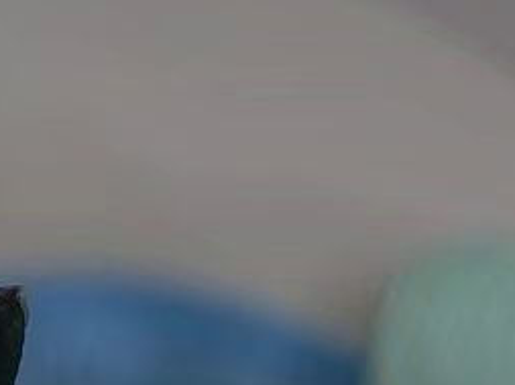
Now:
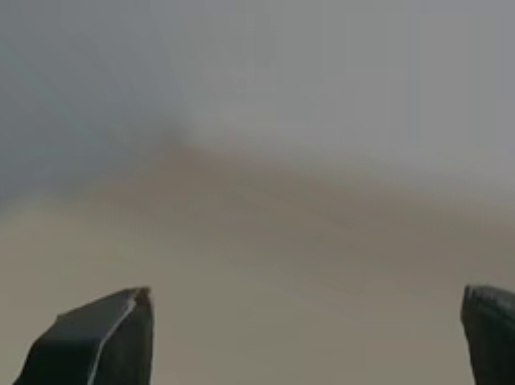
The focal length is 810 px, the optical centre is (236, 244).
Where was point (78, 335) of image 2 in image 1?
on the gripper
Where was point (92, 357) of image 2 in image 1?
on the gripper
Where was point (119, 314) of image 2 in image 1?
on the gripper
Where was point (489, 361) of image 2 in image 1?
on the gripper
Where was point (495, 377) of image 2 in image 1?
on the gripper
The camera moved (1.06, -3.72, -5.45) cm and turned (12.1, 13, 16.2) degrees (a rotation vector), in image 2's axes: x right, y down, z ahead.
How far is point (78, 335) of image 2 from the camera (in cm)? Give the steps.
In image 1: it moves with the camera, so can't triangulate
Depth ≈ 7.7 cm
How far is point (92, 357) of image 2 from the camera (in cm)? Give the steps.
In image 1: it moves with the camera, so can't triangulate
Depth ≈ 7.4 cm
